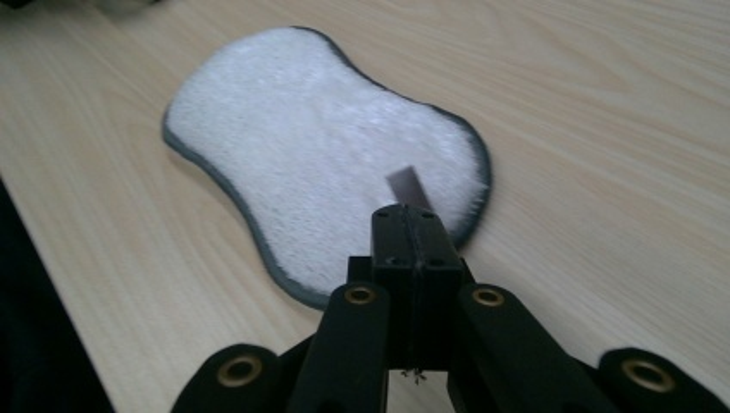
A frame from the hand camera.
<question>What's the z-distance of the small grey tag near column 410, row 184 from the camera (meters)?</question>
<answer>0.15 m</answer>
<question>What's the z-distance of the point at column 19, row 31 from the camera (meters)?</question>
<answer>0.29 m</answer>
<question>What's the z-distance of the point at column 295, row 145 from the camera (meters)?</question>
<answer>0.17 m</answer>
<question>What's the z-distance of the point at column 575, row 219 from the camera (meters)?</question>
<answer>0.14 m</answer>
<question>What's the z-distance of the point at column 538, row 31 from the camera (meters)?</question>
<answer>0.19 m</answer>
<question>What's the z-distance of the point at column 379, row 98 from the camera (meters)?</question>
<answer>0.18 m</answer>
